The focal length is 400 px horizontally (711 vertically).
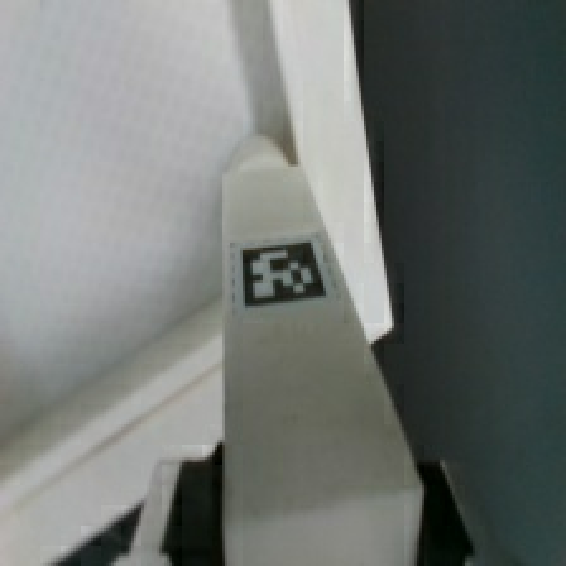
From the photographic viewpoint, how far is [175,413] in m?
0.174

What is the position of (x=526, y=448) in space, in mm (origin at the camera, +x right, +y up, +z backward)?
(143, -57, -239)

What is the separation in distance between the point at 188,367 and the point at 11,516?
90mm

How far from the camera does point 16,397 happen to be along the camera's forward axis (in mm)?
191

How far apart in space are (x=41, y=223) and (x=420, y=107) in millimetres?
176

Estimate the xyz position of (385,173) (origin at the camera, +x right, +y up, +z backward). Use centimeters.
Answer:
(4.8, 2.9, -19.5)

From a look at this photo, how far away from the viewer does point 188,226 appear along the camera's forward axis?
0.185 meters

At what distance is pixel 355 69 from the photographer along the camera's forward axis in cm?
15.6

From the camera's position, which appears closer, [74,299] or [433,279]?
[74,299]

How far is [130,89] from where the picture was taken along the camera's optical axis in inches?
6.72

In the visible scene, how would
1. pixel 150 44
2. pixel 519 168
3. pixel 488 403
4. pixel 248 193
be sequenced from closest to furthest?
pixel 248 193
pixel 150 44
pixel 519 168
pixel 488 403

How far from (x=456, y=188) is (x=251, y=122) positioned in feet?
0.342

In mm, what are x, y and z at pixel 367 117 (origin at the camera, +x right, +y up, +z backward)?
(38, 43, -189)

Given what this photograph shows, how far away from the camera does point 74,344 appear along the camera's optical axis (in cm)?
18.9

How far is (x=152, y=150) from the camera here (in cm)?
17.7

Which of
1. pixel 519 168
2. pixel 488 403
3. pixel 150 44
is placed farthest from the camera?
pixel 488 403

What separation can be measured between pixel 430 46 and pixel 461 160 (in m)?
0.036

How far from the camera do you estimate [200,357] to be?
17.4 centimetres

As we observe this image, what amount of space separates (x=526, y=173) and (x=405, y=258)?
6.6 centimetres

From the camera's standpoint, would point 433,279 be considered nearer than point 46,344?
No

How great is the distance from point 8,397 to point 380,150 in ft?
0.624

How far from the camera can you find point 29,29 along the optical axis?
162 millimetres
